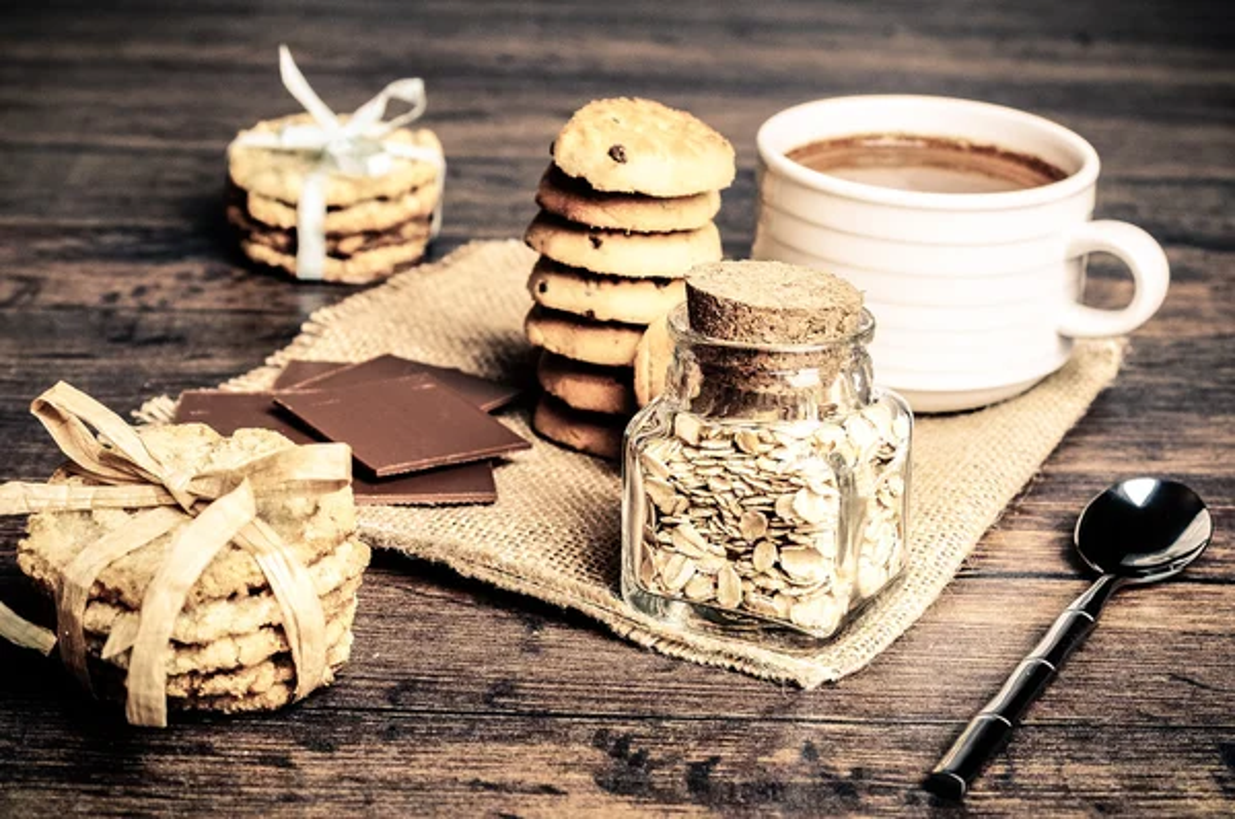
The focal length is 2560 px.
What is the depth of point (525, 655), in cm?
59.8
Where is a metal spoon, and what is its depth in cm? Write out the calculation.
Position in the image: (1122, 560)
Opposite edges: (937, 791), (1180, 486)
Size in the image = sqrt((1180 - 937)^2 + (791 - 486)^2) = 390 px
True size: about 9.7 cm
Depth = focal length * true size / size in the image = 2560 * 9.7 / 390 = 63.7 cm
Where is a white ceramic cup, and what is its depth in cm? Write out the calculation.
Position in the image: (954, 250)
Opposite edges: (760, 163), (1135, 328)
Size in the image = sqrt((1135 - 760)^2 + (328 - 163)^2) = 410 px
True size: about 11.2 cm
Depth = focal length * true size / size in the image = 2560 * 11.2 / 410 = 69.9 cm
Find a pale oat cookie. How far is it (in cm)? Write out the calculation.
Position in the image: (217, 610)
Opposite edges: (48, 593), (357, 585)
Size in the image = sqrt((357 - 48)^2 + (593 - 585)^2) = 309 px
True size: about 6.7 cm
Depth = focal length * true size / size in the image = 2560 * 6.7 / 309 = 55.5 cm
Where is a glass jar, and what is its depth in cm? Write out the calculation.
Position in the image: (766, 486)
Opposite edges: (709, 630), (865, 313)
Size in the image = sqrt((865 - 709)^2 + (630 - 313)^2) = 353 px
True size: about 8.1 cm
Depth = focal length * true size / size in the image = 2560 * 8.1 / 353 = 58.7 cm
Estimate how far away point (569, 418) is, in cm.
69.8
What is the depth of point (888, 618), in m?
0.607
